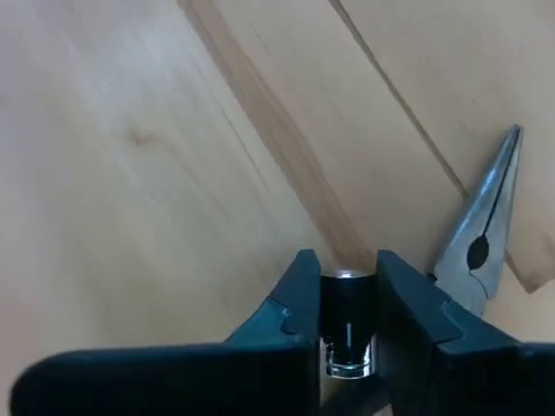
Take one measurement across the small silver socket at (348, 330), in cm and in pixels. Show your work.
Real size: about 2.7 cm
Edges: (348, 273), (348, 378)
Size in pixels = 378 - 273 = 105 px
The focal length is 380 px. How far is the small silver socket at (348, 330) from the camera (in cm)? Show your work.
Depth = focal length * real size / size in pixels = 380 * 2.7 / 105 = 9.8 cm
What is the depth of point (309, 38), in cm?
12.7
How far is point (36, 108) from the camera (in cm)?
12.4
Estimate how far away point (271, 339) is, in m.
0.061
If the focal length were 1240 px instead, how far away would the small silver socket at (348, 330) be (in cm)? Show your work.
Depth = focal length * real size / size in pixels = 1240 * 2.7 / 105 = 31.9 cm
